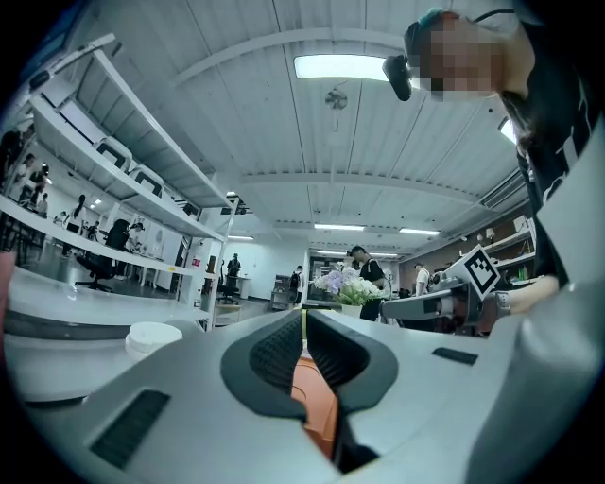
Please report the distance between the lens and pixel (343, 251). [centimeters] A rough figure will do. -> 451
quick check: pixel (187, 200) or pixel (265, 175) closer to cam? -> pixel (187, 200)
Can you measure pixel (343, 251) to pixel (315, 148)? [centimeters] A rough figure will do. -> 333
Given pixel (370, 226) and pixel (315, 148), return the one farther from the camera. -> pixel (370, 226)
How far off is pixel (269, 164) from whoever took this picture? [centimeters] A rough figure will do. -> 227
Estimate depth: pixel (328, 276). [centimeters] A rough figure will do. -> 52
